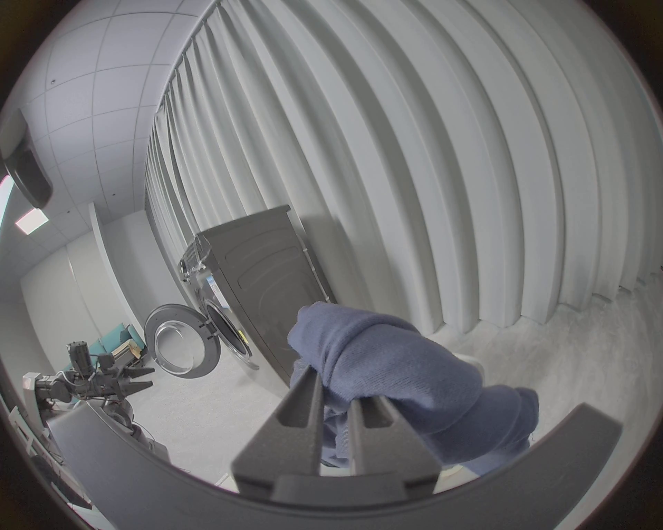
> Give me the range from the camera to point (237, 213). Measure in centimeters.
Close to 115 cm.
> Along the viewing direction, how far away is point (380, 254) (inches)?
About 33 in.
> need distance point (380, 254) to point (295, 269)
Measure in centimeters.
That's roughly 40 cm.
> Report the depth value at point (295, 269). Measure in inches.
Roughly 28 in.
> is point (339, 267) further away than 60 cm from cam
Yes
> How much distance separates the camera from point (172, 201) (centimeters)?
I'd estimate 140 cm.
